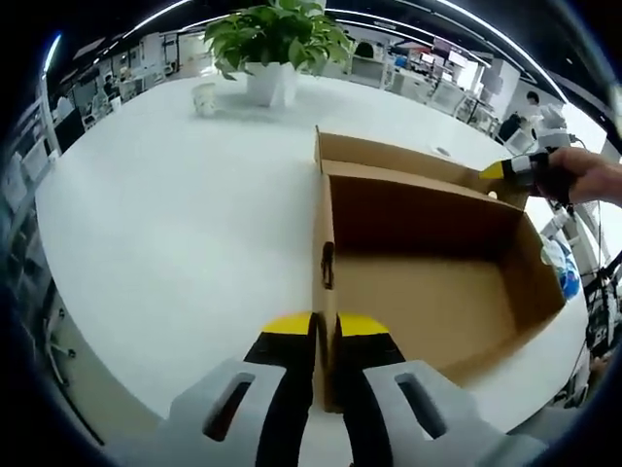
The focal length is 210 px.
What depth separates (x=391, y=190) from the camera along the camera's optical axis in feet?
0.523

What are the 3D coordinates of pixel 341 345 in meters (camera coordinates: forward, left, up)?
(0.076, -0.009, -0.050)

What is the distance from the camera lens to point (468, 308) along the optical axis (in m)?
0.169

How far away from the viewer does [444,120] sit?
2.265 ft

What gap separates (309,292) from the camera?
0.182m

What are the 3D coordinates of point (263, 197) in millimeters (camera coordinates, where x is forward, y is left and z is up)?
(250, 70, 35)

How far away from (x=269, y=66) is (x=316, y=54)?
4.41 inches

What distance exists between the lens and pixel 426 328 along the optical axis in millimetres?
154

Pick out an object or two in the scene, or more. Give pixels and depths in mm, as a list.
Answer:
- white table [175,224]: 207 mm

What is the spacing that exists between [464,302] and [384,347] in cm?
17.0

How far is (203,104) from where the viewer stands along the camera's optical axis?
386mm

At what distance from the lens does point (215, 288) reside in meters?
0.170

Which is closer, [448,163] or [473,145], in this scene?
[448,163]

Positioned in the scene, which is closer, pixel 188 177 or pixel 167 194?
pixel 167 194

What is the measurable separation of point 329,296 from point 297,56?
0.412 metres

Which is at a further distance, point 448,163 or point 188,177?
point 448,163

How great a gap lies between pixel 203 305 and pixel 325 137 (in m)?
0.259

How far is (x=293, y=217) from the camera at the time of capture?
236 mm
